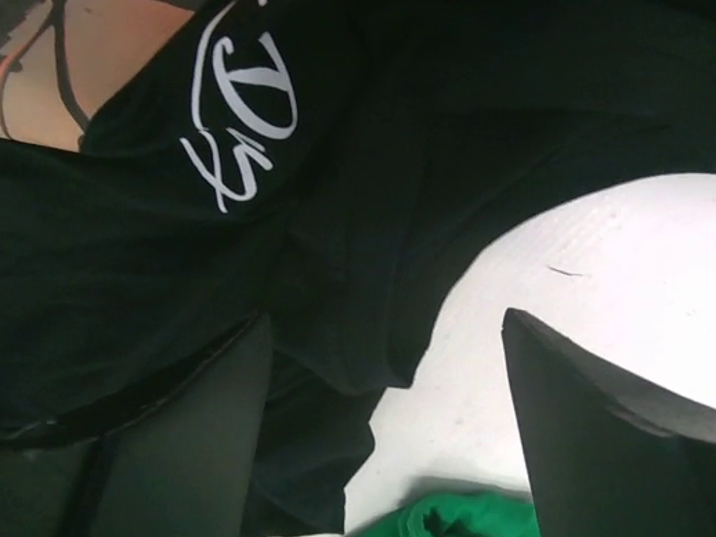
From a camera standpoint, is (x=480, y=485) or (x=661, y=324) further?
(x=480, y=485)

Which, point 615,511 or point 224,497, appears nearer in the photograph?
point 615,511

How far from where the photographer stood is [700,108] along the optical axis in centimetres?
15.6

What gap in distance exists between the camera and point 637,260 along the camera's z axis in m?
0.20

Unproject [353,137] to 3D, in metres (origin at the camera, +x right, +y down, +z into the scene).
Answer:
(-0.001, -0.038, 0.157)

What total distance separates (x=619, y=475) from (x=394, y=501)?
0.23 metres

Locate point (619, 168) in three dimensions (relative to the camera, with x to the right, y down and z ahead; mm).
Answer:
(89, -34, 176)

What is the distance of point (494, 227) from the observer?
0.18 meters

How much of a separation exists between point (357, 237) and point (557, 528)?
9.4cm

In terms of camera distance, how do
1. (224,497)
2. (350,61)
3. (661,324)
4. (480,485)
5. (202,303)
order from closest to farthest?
(224,497), (350,61), (202,303), (661,324), (480,485)

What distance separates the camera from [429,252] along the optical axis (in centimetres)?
17.5

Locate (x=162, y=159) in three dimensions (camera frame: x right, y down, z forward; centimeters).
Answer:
(-5.1, -2.9, 14.5)

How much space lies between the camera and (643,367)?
0.776ft

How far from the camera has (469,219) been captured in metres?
0.18

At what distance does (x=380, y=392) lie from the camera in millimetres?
213

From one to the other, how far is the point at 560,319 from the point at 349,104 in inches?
5.02

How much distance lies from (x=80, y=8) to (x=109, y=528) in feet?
0.36

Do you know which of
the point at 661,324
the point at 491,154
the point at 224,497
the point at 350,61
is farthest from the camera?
the point at 661,324

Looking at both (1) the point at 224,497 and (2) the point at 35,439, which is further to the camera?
(1) the point at 224,497

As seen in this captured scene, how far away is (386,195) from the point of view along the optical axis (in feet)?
0.54

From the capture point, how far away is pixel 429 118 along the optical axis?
0.16 metres

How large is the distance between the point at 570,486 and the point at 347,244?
0.308ft
